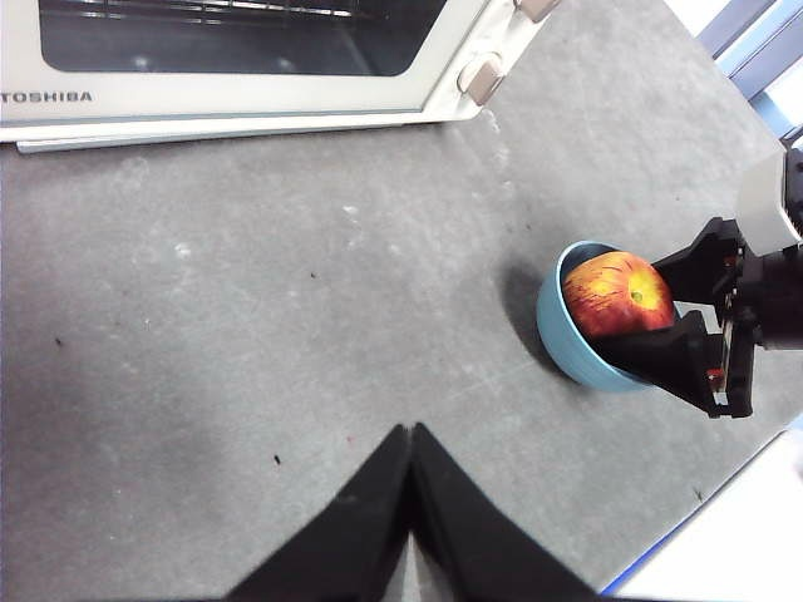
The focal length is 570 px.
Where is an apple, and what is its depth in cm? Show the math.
Location: (615, 294)
Endpoints: (565, 301), (667, 285)
Size in the image = sqrt((667 - 565)^2 + (301 - 285)^2) = 103 px
True size ≈ 7.0 cm
Distance from the camera = focal length * true size / size in the image = 570 * 7.0 / 103 = 38.7 cm
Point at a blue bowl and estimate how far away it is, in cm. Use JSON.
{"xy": [572, 354], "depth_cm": 39.0}
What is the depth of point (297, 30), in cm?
33.3
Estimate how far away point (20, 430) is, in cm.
26.2
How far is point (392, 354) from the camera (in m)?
0.375
